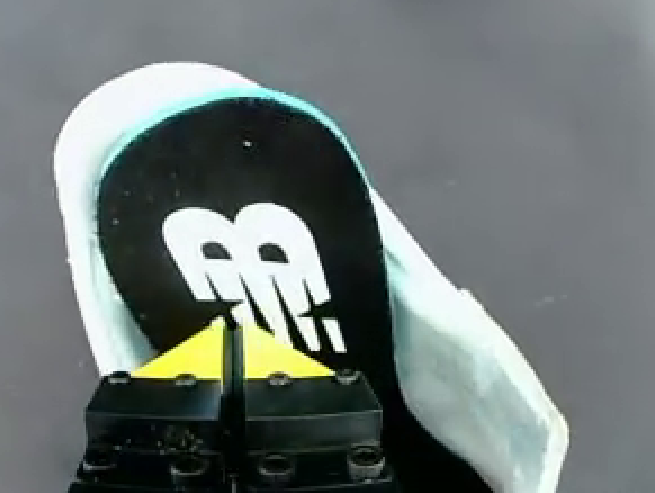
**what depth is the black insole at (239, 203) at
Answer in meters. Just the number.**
0.090

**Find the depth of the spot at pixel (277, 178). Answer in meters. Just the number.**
0.089

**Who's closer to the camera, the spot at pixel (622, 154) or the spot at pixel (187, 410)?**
spot at pixel (187, 410)

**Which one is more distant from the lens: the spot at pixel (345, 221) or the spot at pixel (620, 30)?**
spot at pixel (620, 30)

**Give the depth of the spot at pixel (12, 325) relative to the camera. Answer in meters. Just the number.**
0.184

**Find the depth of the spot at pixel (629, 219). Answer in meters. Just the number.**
0.220

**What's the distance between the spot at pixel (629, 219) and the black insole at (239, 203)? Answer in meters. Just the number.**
0.222

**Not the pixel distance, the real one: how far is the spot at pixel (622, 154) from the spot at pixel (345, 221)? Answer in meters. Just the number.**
0.208

